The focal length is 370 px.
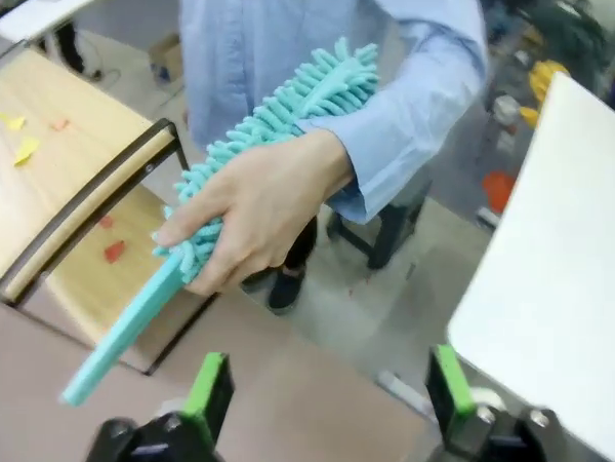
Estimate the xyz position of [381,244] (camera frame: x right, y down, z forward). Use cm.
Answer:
(28.6, 5.2, 140.2)

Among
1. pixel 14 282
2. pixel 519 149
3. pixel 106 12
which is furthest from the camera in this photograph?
pixel 106 12

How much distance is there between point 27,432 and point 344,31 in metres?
0.832

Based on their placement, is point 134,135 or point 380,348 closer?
point 134,135

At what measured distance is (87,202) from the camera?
0.260 metres

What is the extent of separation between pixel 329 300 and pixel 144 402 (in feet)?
3.471

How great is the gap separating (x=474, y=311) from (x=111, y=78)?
2666 millimetres

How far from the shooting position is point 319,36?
484 millimetres

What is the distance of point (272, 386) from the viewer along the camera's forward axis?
1.717ft

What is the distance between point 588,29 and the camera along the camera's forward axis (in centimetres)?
125.2

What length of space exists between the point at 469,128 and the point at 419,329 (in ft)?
4.258

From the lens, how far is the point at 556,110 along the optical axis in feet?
3.041

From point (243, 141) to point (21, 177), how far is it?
227 millimetres

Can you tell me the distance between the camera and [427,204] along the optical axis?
69.00 inches

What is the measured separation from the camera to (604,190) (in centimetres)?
78.6

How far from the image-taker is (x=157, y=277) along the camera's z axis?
25.0 centimetres

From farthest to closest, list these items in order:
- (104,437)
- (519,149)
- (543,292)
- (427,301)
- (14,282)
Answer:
1. (519,149)
2. (427,301)
3. (543,292)
4. (14,282)
5. (104,437)

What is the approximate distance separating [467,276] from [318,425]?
1.301 meters

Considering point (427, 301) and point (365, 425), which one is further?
point (427, 301)

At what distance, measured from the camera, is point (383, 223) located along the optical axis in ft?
4.225

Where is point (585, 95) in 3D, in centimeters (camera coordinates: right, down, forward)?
(100.8, -50.2, 100.8)

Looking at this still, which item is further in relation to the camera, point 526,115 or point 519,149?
point 519,149

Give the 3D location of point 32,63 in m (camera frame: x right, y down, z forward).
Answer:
(-0.388, -0.242, 0.380)
